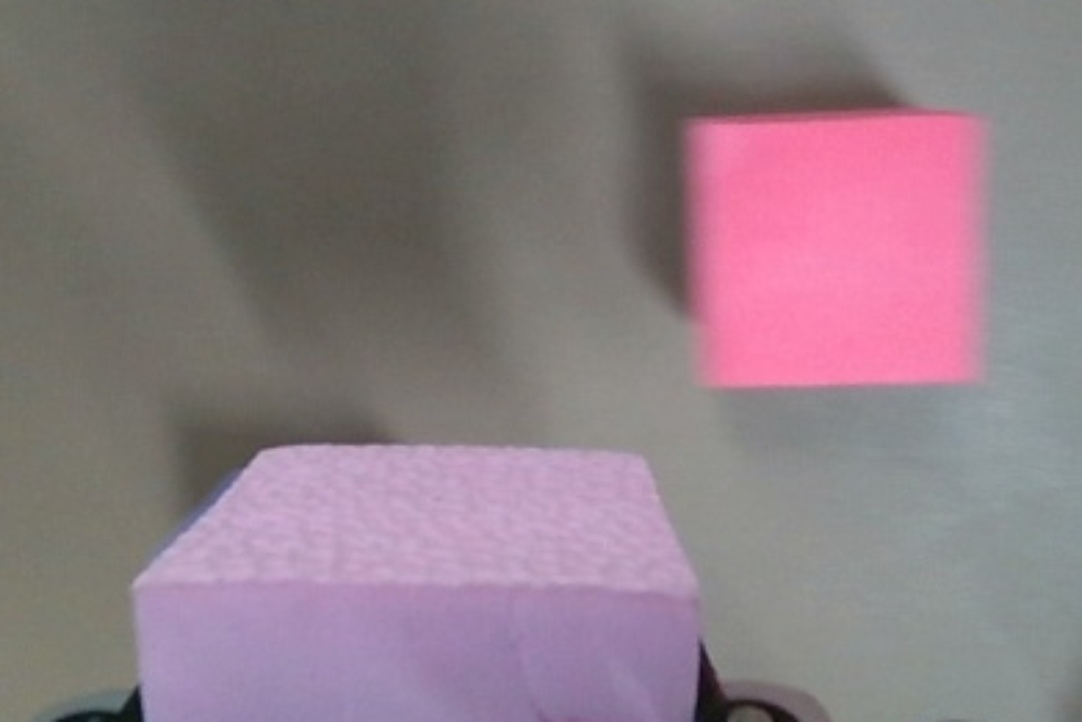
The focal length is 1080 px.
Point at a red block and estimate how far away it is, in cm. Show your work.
Position in the image: (839, 250)
Edges: (835, 114), (835, 385)
Size in pixels = 385 - 114 = 271 px
Actual size ≈ 6.0 cm
Distance from the camera = focal length × actual size / size in pixels = 1080 × 6.0 / 271 = 23.9 cm
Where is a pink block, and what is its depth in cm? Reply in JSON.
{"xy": [422, 656], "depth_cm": 10.8}
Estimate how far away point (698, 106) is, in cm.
29.1
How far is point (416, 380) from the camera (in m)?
0.313
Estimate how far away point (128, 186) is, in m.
0.315
